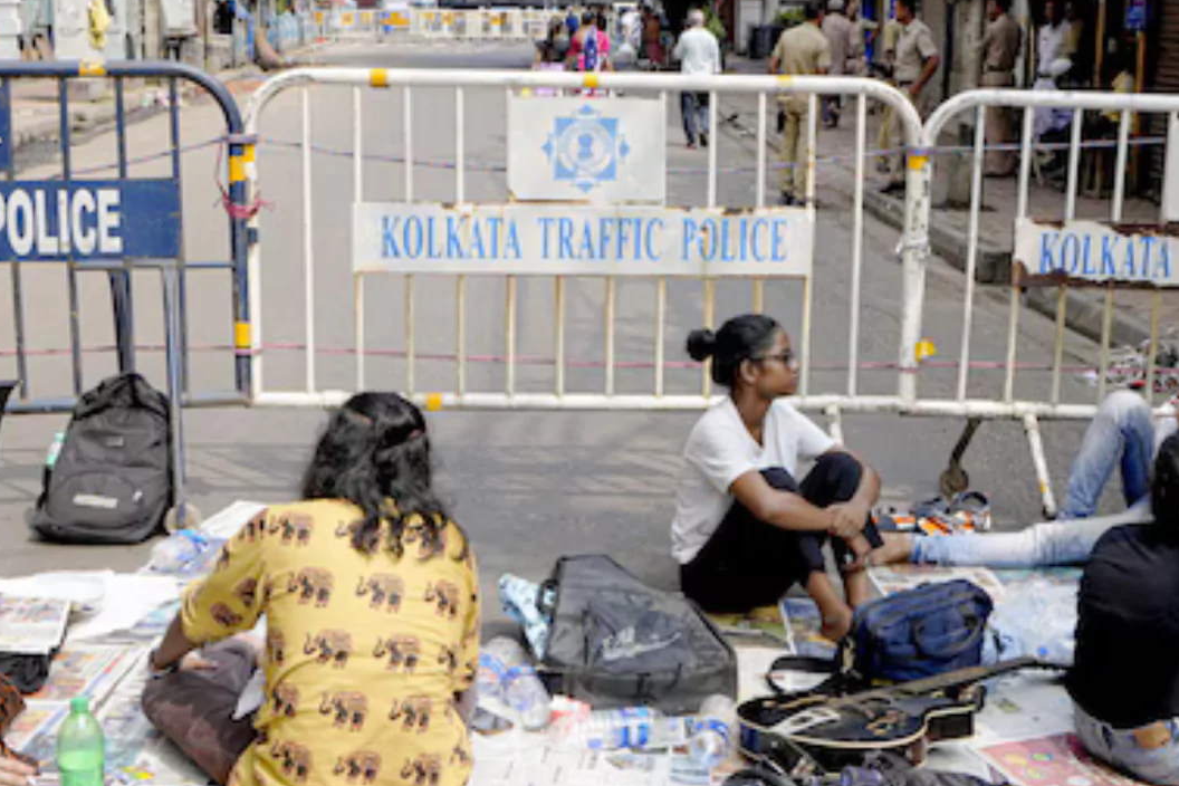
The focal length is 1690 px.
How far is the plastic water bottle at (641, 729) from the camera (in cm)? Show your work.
Opposite edges: (583, 728), (686, 728)
Real span ≈ 27.0 cm
Span in pixels = 686 − 583 = 103 px
Depth = focal length × real span ÷ span in pixels = 1690 × 27.0 ÷ 103 = 443.0 cm
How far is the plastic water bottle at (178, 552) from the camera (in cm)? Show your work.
Opposite edges: (143, 570), (224, 538)
Real span ≈ 29.7 cm
Span in pixels = √((224 − 143)² + (570 − 538)²) = 87 px
Depth = focal length × real span ÷ span in pixels = 1690 × 29.7 ÷ 87 = 576.9 cm
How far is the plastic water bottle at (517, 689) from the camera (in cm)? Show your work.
Opposite edges: (511, 637), (511, 728)
Real span ≈ 24.4 cm
Span in pixels = 728 − 637 = 91 px
Depth = focal length × real span ÷ span in pixels = 1690 × 24.4 ÷ 91 = 453.1 cm
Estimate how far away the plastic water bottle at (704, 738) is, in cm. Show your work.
Opposite edges: (710, 696), (709, 783)
Real span ≈ 22.6 cm
Span in pixels = √((710 − 709)² + (783 − 696)²) = 87 px
Depth = focal length × real span ÷ span in pixels = 1690 × 22.6 ÷ 87 = 439.0 cm
